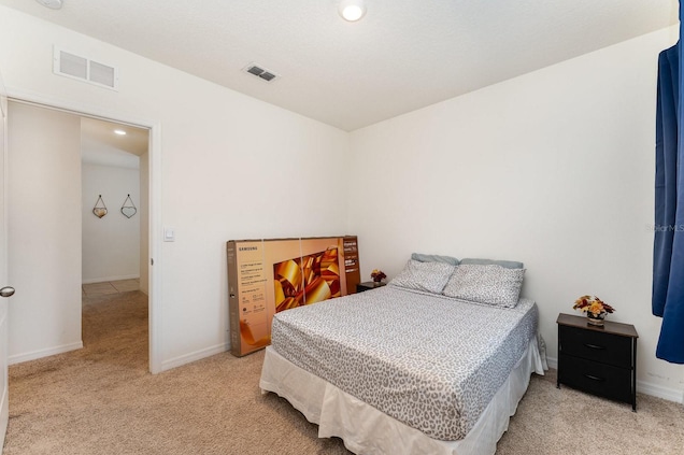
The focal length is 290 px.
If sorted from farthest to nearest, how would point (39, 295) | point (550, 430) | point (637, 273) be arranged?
point (39, 295) → point (637, 273) → point (550, 430)

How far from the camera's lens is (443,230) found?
3.25 m

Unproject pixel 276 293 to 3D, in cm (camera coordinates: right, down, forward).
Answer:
(-71, 71, 315)

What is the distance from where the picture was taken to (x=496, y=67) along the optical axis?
8.42 ft

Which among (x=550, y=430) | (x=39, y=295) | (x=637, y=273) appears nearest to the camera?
(x=550, y=430)

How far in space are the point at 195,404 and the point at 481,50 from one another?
340 centimetres

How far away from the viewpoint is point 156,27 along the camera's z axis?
6.79 feet

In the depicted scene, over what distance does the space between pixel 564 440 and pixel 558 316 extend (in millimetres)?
971

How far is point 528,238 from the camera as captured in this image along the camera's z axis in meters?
2.69

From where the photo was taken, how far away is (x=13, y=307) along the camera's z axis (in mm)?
2665

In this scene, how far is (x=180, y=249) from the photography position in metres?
2.65

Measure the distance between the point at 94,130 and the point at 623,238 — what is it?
608cm

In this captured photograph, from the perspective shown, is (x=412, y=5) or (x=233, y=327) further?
(x=233, y=327)

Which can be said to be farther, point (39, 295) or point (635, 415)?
point (39, 295)

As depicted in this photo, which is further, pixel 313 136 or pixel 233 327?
pixel 313 136

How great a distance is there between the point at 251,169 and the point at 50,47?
5.44 ft

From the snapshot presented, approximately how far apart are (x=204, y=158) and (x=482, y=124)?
2769mm

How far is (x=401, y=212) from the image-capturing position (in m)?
3.66

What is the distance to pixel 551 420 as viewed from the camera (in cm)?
188

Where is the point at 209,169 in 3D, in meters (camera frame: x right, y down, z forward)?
(-1.29, -0.56, 2.82)

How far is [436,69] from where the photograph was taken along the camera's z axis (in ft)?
8.51

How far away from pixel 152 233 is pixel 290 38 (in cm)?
194

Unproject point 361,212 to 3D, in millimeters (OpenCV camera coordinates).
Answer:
(280, -214, 4141)
